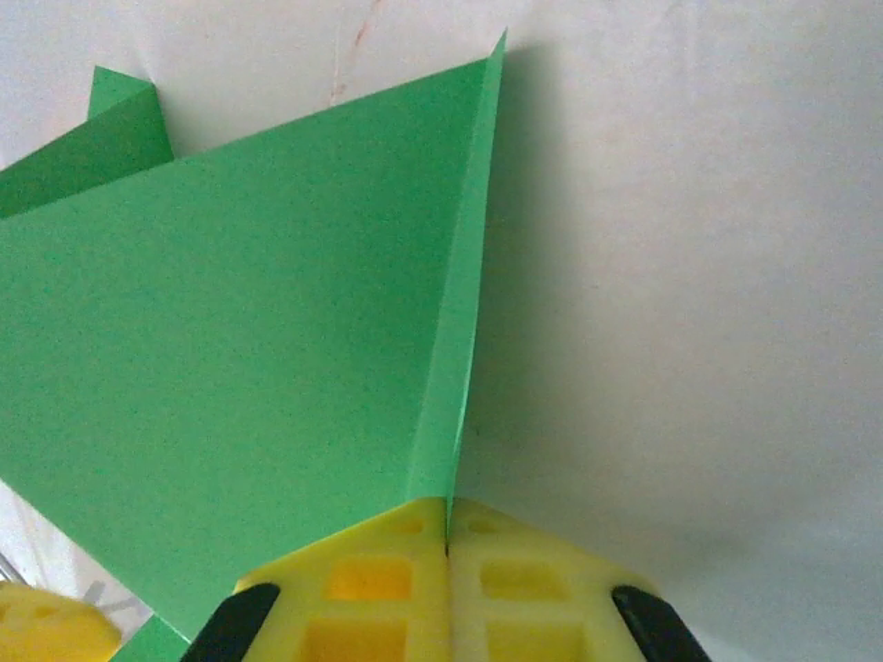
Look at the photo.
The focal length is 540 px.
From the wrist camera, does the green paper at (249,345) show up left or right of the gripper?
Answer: left
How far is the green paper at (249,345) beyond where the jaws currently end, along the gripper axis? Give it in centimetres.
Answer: 2
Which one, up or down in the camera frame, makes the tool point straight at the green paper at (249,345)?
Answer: up
